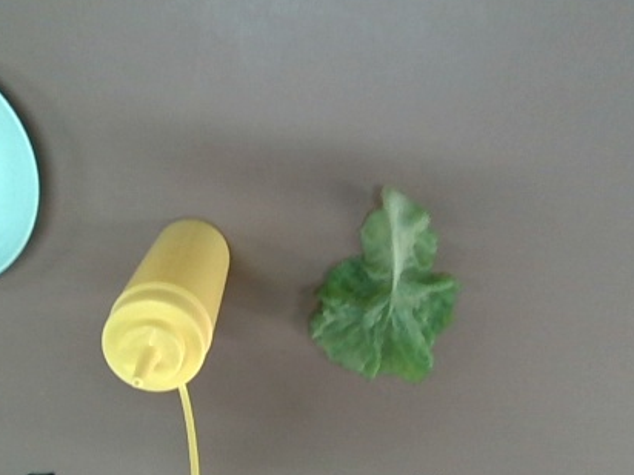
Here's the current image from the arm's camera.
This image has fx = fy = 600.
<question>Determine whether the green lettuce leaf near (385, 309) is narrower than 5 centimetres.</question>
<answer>no</answer>
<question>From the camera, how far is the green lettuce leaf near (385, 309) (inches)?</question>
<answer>About 19.4 inches from the camera.</answer>
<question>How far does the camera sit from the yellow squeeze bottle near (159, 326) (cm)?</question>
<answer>33.9 centimetres.</answer>
